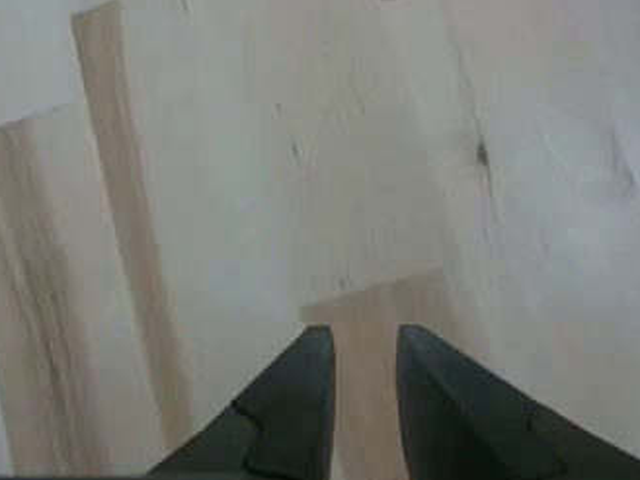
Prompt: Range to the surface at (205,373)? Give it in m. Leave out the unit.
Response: 0.17

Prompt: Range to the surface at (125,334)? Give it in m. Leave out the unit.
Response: 0.17

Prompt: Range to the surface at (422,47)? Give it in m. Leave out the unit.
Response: 0.17

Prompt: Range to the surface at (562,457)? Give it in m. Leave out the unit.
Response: 0.06

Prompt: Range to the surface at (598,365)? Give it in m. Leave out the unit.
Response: 0.16

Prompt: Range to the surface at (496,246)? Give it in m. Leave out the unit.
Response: 0.16

